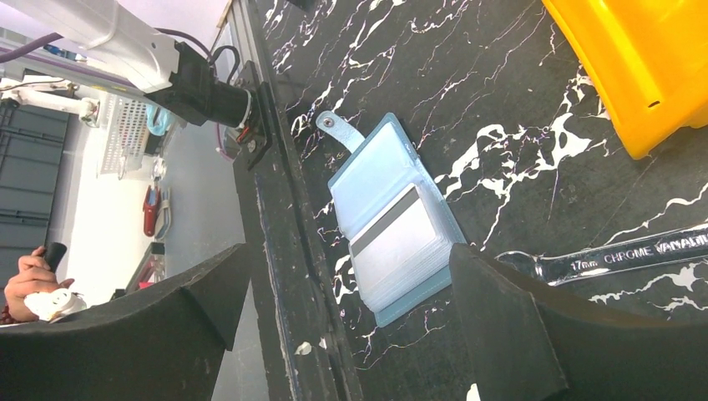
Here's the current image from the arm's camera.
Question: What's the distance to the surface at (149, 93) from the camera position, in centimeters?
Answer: 46.1 cm

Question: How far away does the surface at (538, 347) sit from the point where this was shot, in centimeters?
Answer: 7.9 cm

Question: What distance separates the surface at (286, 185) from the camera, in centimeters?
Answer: 46.3 cm

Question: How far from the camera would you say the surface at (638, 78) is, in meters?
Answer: 0.158 m

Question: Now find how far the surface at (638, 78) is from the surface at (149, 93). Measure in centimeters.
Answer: 50.0 cm

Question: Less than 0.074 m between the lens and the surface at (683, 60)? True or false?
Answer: False

